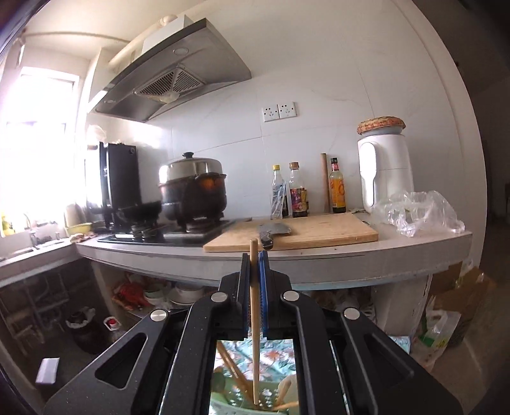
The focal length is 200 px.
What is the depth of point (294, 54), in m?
0.829
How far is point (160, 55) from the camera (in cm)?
58.6
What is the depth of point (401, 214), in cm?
39.3
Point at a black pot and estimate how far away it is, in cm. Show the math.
Position in the image: (190, 198)
Edges: (190, 176), (199, 217)
Span in pixels = √((199 - 190)² + (217 - 176)²) = 42 px
True span ≈ 15.2 cm
Distance from the camera = focal length × true span / span in pixels = 200 × 15.2 / 42 = 72.4 cm
